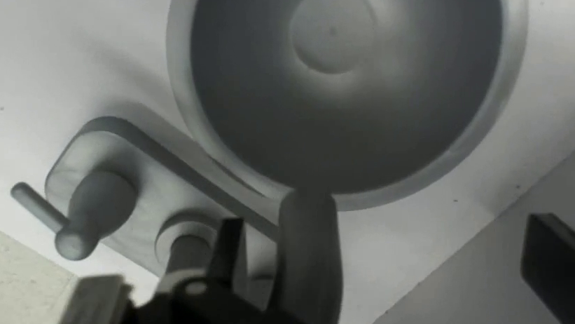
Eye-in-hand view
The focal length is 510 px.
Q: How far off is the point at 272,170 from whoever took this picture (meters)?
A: 0.271 m
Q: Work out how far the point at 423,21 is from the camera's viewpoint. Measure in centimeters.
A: 25.5 cm
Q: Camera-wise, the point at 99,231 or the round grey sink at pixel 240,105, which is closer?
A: the point at 99,231
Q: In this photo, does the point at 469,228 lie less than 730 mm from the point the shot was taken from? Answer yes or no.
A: yes
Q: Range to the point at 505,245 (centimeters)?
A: 26.9 cm
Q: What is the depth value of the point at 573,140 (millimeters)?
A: 277 mm
